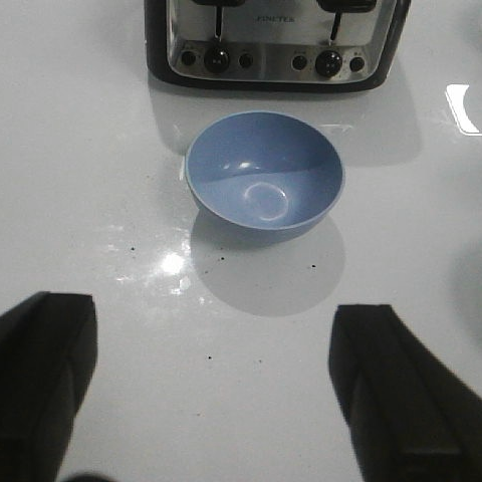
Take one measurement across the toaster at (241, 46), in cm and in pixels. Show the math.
True size ≈ 25.6 cm
Edge pixels: (146, 46), (396, 46)
Size in the image = 396 - 146 = 250 px
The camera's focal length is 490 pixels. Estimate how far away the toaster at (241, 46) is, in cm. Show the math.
Distance from the camera = focal length · true size / size in the image = 490 · 25.6 / 250 = 50.2 cm
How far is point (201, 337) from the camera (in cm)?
38.4
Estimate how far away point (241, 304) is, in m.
0.402
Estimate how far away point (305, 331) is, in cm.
38.9
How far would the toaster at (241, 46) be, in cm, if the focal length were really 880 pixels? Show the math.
Distance from the camera = focal length · true size / size in the image = 880 · 25.6 / 250 = 90.1 cm
